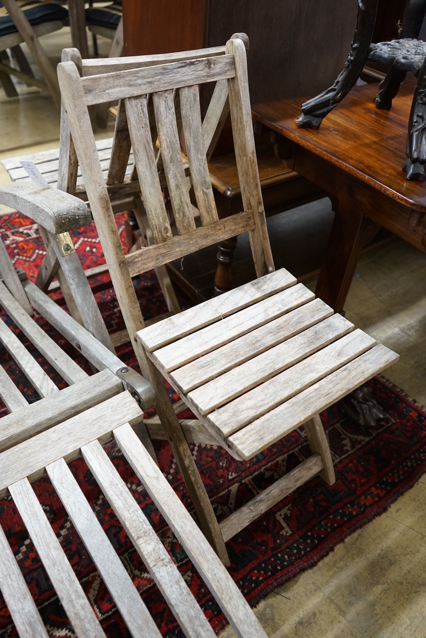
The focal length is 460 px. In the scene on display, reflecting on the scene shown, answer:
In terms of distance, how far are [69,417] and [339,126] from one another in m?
1.20

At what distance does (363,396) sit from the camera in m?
1.79

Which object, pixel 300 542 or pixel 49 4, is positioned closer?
pixel 300 542

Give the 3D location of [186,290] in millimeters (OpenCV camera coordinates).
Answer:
(-130, -137, 2236)

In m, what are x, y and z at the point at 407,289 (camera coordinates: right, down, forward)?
(1.04, -0.16, 2.44)

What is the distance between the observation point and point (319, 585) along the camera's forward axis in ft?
4.46

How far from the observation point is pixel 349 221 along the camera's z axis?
59.0 inches

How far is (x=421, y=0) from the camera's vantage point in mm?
1480

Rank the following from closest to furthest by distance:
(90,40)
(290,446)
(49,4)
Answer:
(290,446), (49,4), (90,40)

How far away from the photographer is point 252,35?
68.1 inches

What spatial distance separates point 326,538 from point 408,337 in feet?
3.59

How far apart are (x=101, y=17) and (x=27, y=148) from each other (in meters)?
1.15

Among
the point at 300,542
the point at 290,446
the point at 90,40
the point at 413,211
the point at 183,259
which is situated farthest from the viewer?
the point at 90,40

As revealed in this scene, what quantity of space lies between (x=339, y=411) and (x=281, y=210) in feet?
3.34

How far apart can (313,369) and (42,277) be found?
1137mm

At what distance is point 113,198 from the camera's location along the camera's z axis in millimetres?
1538

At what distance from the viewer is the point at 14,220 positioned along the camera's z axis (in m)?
2.70

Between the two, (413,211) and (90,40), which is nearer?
(413,211)

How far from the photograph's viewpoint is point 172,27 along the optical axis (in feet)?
5.73

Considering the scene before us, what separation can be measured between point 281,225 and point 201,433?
176cm

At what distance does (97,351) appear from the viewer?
1.25 meters

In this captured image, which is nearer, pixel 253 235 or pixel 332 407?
pixel 253 235

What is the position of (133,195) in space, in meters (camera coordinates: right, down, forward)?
(-0.30, -0.47, 1.76)
